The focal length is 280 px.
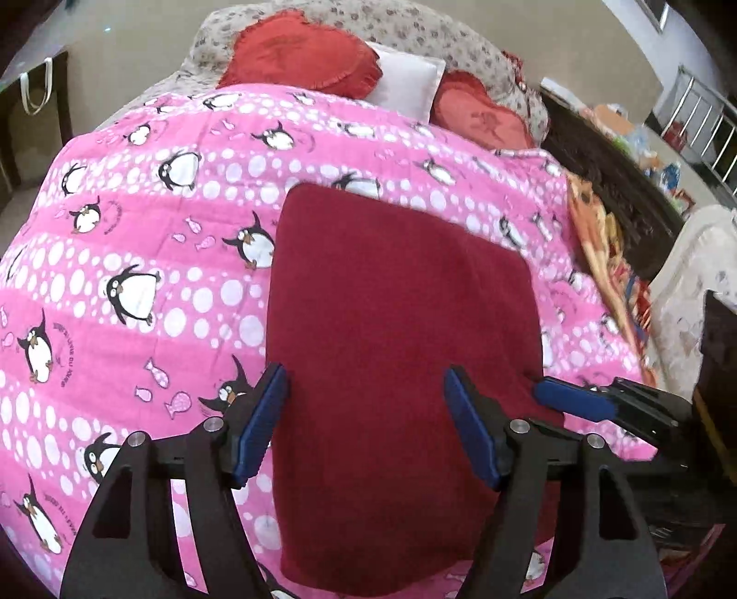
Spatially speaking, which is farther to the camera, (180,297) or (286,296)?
(180,297)

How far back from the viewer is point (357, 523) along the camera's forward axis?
0.324 ft

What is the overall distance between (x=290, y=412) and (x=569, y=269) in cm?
42.8

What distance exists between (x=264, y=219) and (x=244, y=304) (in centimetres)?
8.8

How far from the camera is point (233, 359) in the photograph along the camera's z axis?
0.584 ft

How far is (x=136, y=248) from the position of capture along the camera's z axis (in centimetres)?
18.6

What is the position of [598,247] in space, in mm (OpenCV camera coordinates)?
(461, -107, 412)

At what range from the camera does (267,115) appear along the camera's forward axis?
27.8 cm

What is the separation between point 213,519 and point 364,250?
0.527 ft

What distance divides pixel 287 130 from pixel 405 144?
0.485 ft

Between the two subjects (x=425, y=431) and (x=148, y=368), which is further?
(x=148, y=368)

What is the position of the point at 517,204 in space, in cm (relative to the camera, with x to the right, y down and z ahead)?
(22.0, -14.1, 35.1)

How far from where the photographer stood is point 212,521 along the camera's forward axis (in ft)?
0.131

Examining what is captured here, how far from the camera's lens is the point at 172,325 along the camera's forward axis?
176 millimetres

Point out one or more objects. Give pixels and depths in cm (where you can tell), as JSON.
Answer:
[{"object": "pink penguin bedspread", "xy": [138, 286], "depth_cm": 17.6}, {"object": "orange patterned cloth", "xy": [599, 244], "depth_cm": 41.4}, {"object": "dark red garment", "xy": [396, 323], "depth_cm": 15.6}, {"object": "dark wooden table", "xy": [613, 171]}, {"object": "white pillow", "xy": [406, 83], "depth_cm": 60.9}]

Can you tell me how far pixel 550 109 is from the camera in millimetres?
900

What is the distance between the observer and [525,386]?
15.4 cm

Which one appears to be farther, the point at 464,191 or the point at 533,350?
the point at 464,191
